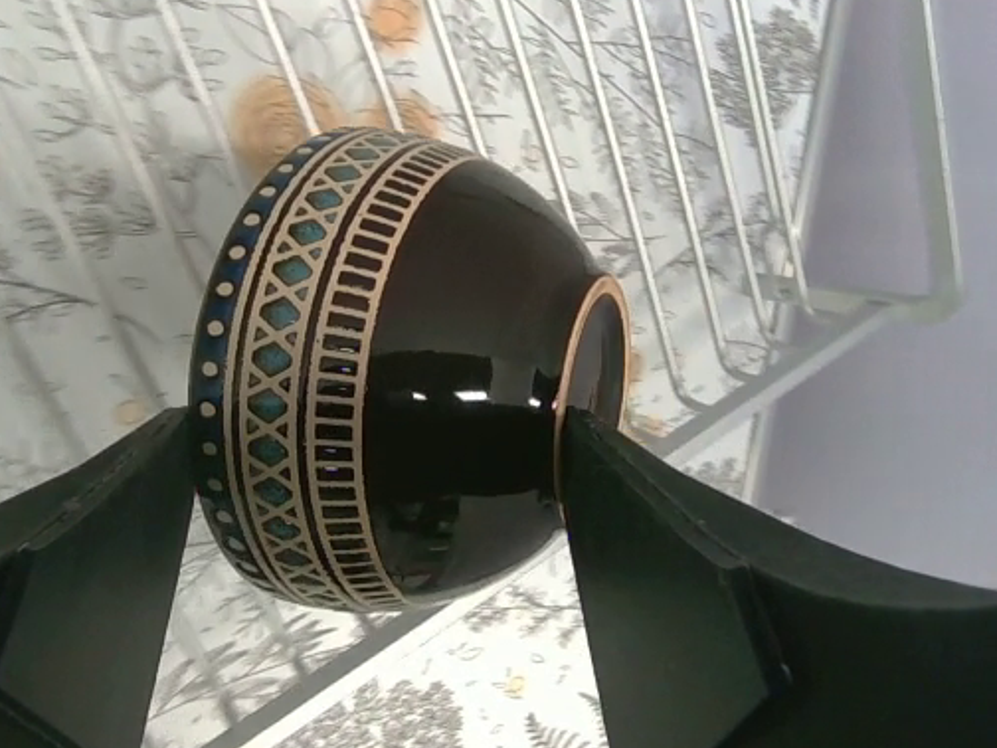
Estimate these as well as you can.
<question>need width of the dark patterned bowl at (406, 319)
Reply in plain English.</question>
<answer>In reality, the dark patterned bowl at (406, 319) is 0.066 metres wide.</answer>
